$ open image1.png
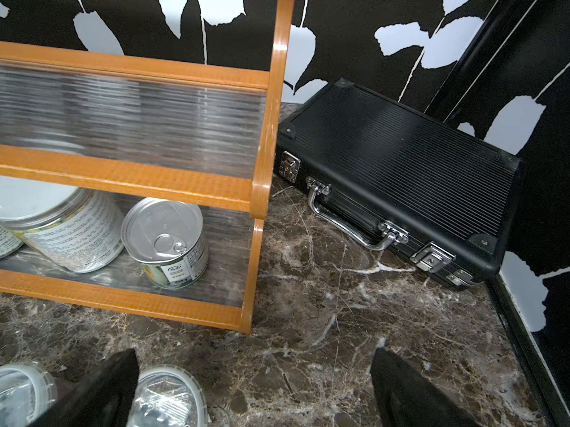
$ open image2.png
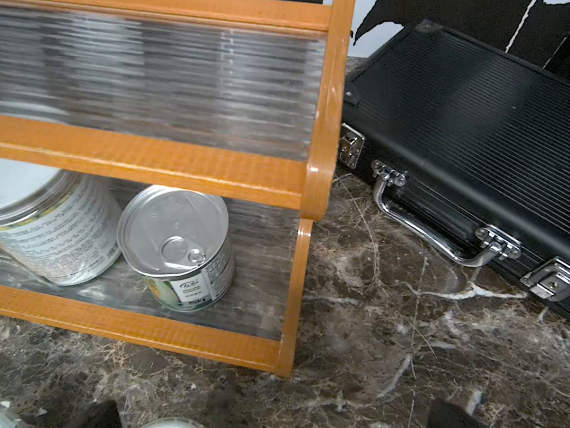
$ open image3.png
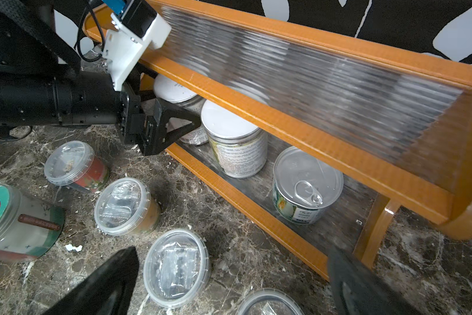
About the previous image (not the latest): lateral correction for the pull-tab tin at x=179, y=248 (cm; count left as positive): 6.0
